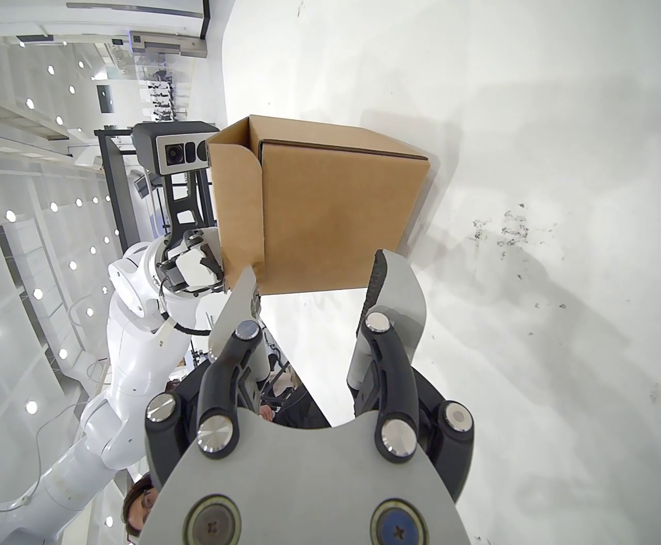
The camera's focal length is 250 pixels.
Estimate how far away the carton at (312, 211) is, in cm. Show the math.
True size: about 10.0 cm
Opposite edges: (214, 200), (409, 222)
Apparent size = sqrt((409 - 214)^2 + (222 - 200)^2) = 196 px
Distance from the camera = focal length * true size / apparent size = 250 * 10.0 / 196 = 12.8 cm
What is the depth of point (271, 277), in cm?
13.3
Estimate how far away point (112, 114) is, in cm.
377.4
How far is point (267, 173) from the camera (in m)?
0.103
